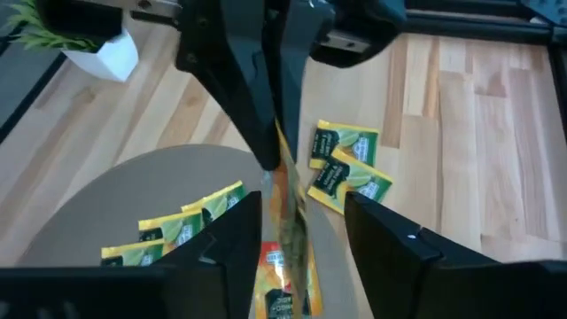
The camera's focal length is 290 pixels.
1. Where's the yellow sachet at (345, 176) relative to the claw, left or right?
right
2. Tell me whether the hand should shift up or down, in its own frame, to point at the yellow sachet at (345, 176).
down
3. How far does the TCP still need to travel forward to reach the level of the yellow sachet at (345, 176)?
about 20.8 centimeters
